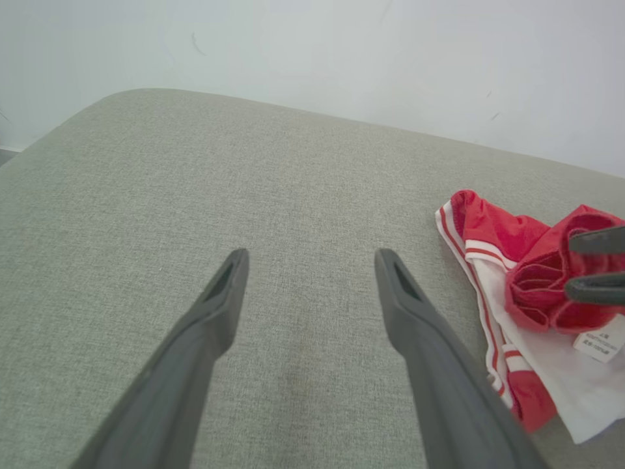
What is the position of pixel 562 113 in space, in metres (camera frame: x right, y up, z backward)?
(0.471, 0.229, -0.582)

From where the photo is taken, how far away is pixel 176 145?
0.31m

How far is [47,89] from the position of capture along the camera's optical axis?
1.955ft

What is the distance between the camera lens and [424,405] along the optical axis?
6.8 cm

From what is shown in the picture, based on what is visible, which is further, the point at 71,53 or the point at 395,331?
the point at 71,53

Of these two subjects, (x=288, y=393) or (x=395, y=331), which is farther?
(x=288, y=393)

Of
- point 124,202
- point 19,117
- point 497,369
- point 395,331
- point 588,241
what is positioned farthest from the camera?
point 19,117

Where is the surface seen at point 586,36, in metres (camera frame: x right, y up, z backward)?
(0.456, 0.328, -0.498)

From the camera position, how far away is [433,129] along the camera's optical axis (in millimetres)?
619

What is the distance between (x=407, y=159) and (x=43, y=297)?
0.34 m

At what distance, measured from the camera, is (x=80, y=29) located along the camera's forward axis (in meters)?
0.53

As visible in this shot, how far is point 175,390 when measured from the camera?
6.2 centimetres

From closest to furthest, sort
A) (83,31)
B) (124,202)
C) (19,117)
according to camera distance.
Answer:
(124,202)
(83,31)
(19,117)

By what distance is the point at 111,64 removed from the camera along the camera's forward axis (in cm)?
56.3

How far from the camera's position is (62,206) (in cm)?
23.6

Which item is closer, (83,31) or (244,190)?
(244,190)

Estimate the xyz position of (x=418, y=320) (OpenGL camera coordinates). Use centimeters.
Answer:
(2.5, -2.0, -7.5)

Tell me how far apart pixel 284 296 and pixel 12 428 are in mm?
154

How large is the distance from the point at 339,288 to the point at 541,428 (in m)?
0.14

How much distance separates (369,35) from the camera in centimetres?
51.8

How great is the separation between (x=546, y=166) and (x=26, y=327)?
1.860 ft

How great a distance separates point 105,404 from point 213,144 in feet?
0.79

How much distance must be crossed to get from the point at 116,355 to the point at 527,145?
0.75 meters
